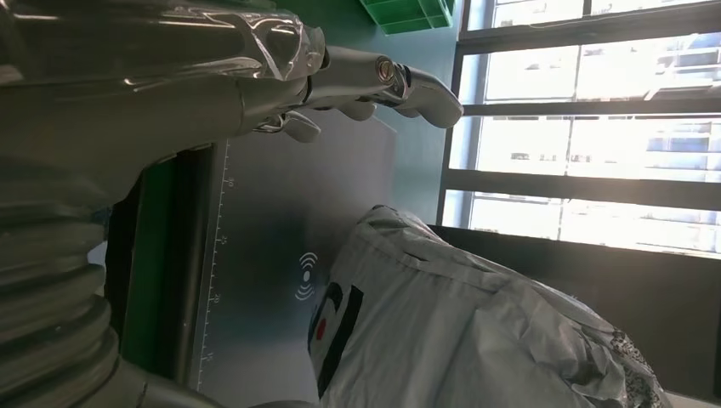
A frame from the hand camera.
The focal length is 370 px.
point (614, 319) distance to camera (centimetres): 35.3
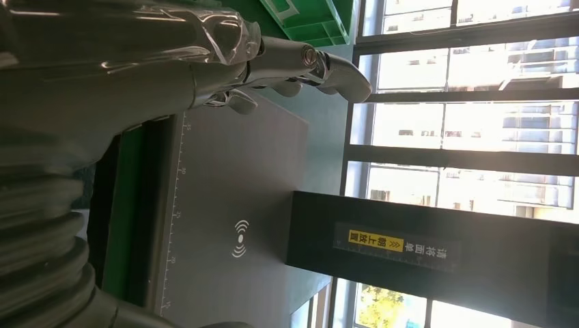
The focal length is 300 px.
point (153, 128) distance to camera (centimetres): 26.1
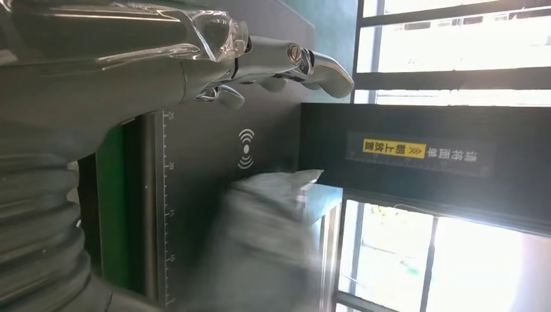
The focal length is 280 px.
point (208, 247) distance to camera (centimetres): 30.4
